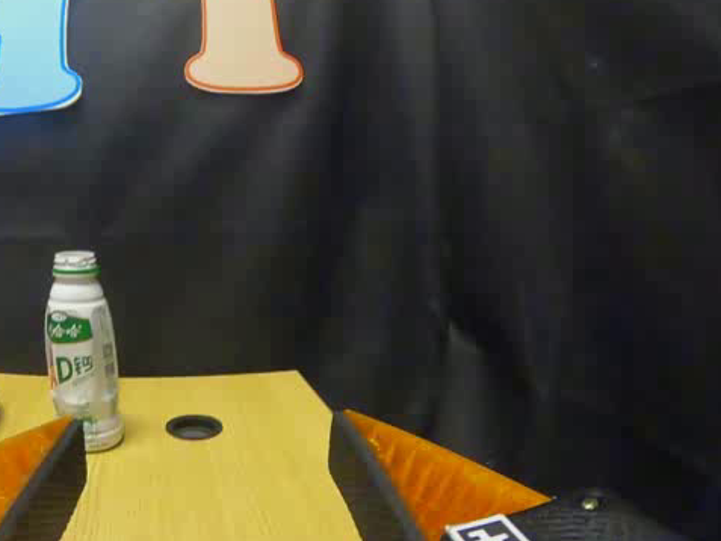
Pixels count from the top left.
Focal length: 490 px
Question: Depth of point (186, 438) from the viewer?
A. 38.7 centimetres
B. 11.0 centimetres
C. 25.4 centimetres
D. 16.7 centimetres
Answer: A.

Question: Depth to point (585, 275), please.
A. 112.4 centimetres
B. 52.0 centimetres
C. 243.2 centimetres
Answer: B.

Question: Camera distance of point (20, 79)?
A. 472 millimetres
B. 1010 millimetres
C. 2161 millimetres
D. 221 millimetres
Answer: A.

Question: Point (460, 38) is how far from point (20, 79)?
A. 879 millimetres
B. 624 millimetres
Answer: B.

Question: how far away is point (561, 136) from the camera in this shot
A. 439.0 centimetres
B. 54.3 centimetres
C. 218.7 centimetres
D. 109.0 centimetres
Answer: B.

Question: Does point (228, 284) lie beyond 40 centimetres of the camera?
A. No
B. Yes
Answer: B.

